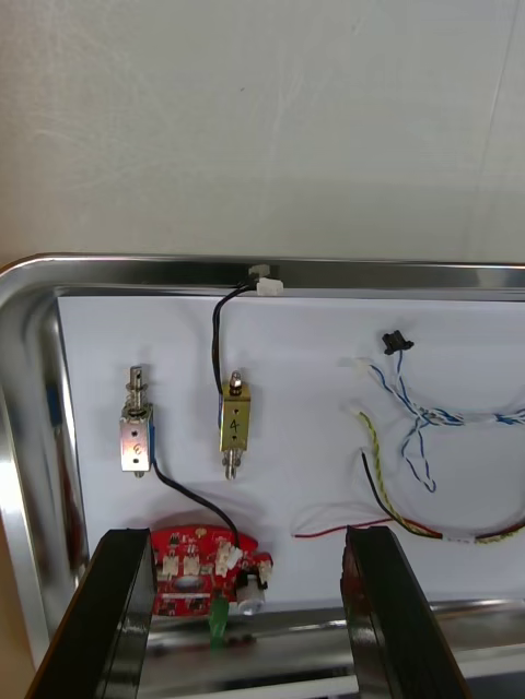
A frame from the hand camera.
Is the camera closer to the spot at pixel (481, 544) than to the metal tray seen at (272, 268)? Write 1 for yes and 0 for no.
0
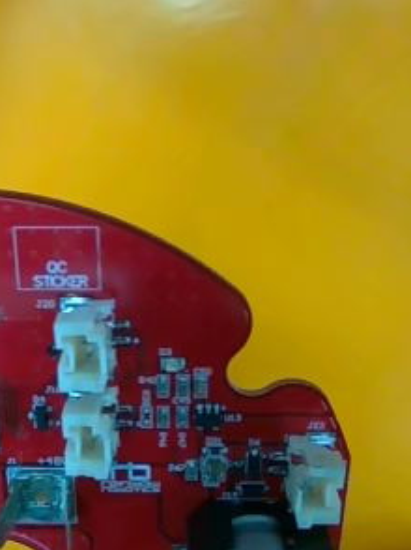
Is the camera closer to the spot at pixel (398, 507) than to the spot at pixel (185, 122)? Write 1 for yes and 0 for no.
0
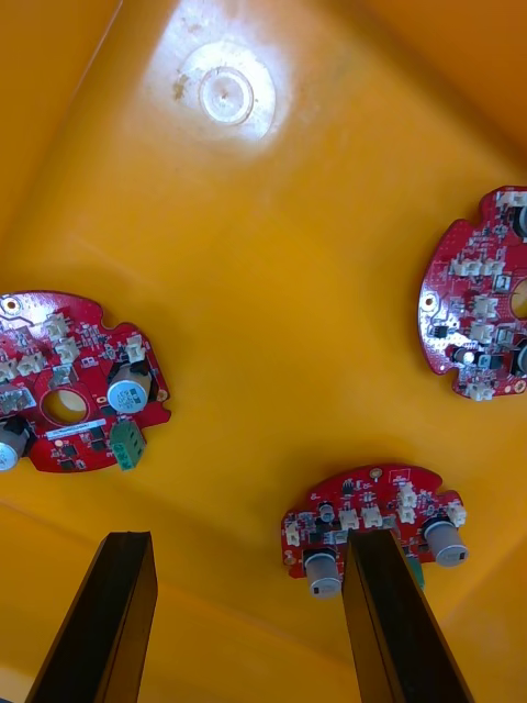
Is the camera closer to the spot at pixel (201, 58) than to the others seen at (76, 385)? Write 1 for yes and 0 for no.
1
